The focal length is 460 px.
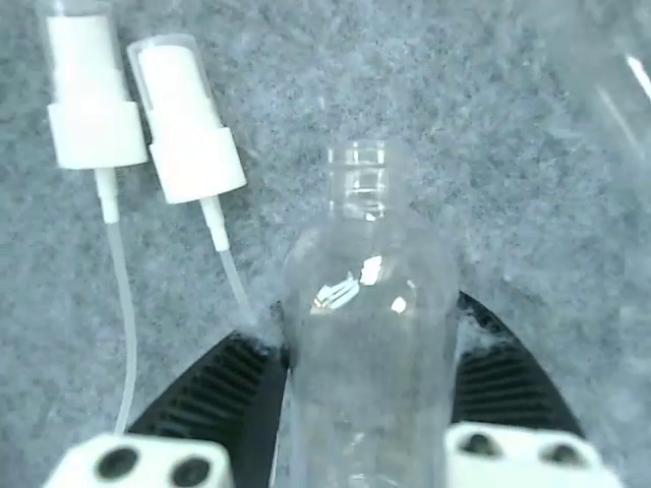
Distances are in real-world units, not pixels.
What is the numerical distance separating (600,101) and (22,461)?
9.95 inches

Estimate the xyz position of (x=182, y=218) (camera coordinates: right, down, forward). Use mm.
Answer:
(-45, -8, 146)

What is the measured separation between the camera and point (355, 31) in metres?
0.12

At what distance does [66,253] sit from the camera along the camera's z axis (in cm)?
15.4

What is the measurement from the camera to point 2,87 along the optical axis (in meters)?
0.13

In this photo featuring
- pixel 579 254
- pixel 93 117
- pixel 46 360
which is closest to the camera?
pixel 93 117

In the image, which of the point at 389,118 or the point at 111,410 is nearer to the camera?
the point at 389,118

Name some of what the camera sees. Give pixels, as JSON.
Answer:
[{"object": "uncapped bottle", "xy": [366, 276]}]

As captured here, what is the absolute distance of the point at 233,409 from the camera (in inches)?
3.45

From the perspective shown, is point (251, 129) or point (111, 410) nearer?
point (251, 129)

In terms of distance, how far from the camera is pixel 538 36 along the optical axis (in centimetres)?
11.8

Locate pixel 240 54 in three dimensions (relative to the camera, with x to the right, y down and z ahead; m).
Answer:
(-0.023, -0.051, 0.125)

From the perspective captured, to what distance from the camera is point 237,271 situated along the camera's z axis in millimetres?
152

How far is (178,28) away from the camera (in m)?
0.12

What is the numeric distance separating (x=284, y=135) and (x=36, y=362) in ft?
0.43

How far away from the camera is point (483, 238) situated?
0.464 ft

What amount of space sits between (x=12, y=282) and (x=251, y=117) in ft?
0.34

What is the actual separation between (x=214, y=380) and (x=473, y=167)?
0.09 m
